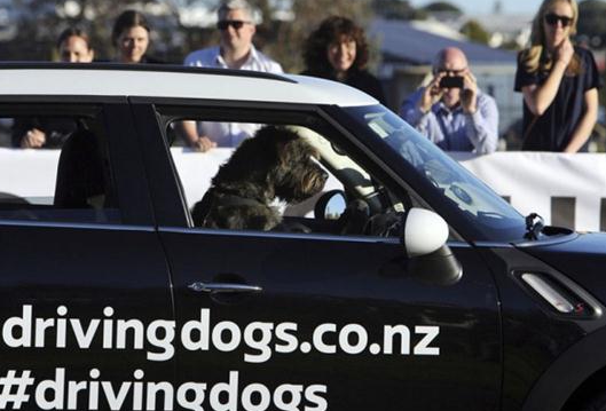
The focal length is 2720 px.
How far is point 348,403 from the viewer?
8595 millimetres

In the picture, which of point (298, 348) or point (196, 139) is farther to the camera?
point (196, 139)

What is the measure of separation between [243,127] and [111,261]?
667 cm

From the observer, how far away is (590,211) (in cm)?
1641

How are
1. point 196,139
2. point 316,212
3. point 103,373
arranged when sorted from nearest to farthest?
point 103,373, point 316,212, point 196,139

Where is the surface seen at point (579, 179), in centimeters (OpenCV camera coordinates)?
(166, -16, 1641)

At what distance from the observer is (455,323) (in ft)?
28.3

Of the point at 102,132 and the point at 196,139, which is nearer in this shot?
the point at 102,132

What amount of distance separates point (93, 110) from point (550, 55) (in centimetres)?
806

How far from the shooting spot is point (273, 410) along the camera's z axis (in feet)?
28.2

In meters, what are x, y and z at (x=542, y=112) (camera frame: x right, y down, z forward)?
(1.50, -0.58, 17.05)

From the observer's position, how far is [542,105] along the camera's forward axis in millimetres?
16976

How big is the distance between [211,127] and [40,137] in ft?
3.52

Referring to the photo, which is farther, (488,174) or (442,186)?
(488,174)

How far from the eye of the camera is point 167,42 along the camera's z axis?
76625mm

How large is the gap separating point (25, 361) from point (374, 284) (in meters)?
1.12

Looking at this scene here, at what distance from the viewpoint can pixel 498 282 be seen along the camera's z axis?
28.7ft

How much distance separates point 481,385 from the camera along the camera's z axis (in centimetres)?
862

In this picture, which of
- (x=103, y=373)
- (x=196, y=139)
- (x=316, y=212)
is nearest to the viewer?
(x=103, y=373)

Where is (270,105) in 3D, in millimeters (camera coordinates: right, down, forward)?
(-108, -335, 9159)

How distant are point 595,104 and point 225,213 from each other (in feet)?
26.4

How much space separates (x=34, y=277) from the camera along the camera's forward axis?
28.1ft

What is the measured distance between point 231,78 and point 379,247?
914mm
